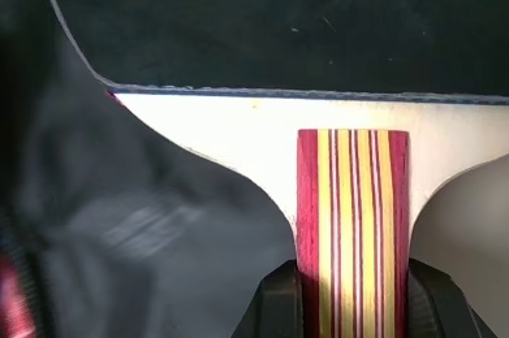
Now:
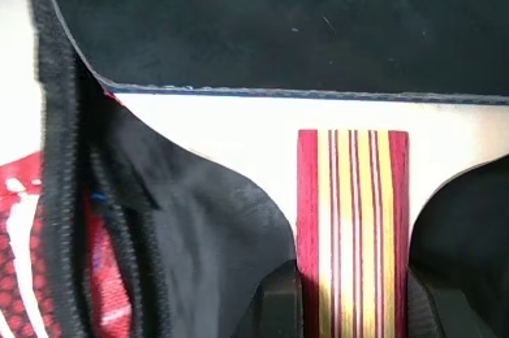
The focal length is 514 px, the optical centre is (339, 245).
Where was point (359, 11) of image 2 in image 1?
moved
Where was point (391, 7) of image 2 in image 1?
moved
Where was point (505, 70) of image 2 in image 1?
moved
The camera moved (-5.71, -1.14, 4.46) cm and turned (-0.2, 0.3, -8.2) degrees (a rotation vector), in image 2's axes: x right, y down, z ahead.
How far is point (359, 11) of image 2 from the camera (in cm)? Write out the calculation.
Same point in image 1: it moved, so can't triangulate
Depth by eye: about 12.9 cm
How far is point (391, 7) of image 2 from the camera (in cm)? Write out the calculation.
Same point in image 1: it moved, so can't triangulate
Depth by eye: about 12.9 cm
